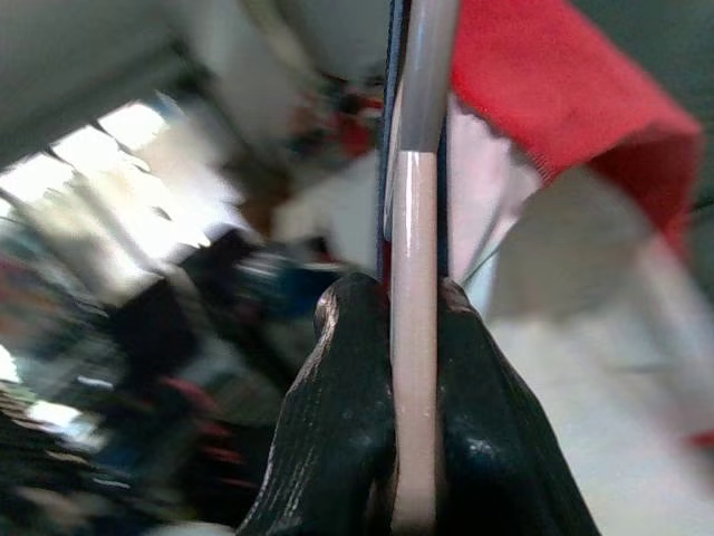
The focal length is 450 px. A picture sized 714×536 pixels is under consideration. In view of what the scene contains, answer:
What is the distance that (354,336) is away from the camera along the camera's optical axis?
0.07m

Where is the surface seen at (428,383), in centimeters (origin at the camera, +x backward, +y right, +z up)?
(-6.0, 1.0, -1.6)

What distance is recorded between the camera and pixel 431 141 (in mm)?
68

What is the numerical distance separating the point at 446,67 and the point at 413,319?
0.04 metres

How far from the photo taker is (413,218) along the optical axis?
6.4cm

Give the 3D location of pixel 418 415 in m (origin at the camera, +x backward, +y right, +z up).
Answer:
(-0.059, 0.008, -0.020)

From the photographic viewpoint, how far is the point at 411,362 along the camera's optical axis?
6.0 cm

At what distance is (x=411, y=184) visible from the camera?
66 mm

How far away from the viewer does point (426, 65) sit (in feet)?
0.21

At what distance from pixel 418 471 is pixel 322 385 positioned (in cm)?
1.7

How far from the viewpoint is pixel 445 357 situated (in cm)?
6.3

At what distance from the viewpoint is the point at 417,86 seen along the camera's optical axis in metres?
0.07

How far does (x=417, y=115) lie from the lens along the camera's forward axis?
0.220 ft

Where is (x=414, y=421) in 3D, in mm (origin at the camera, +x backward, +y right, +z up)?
(-58, 8, -20)
